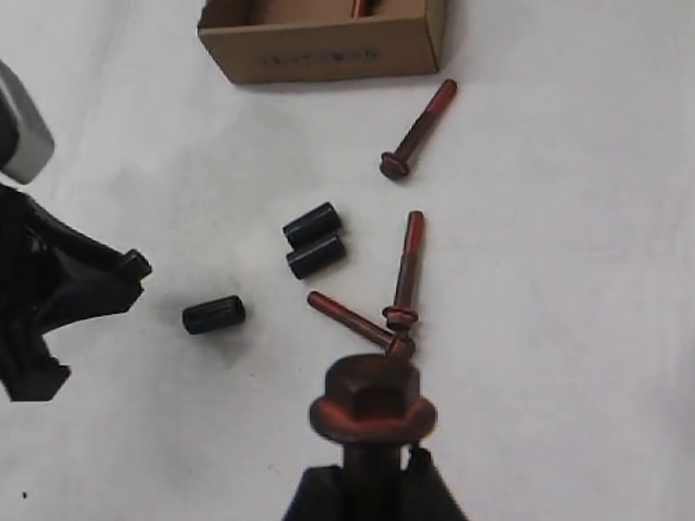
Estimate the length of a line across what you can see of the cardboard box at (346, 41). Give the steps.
Actual size ≈ 15.4 cm
Endpoints: (203, 41), (441, 41)
Size in pixels = 441 - 203 = 238 px
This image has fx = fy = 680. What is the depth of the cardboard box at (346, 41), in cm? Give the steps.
Depth = focal length · actual size / size in pixels = 680 · 15.4 / 238 = 44.0 cm
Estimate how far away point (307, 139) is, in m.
0.47
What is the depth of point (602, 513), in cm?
34.0
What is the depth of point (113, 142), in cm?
51.0
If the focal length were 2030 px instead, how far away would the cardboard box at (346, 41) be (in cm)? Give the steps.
Depth = focal length · actual size / size in pixels = 2030 · 15.4 / 238 = 131.4 cm
